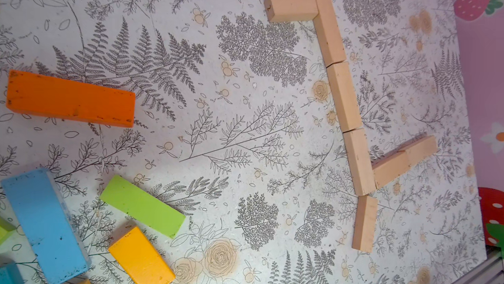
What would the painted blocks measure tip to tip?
8.6 centimetres.
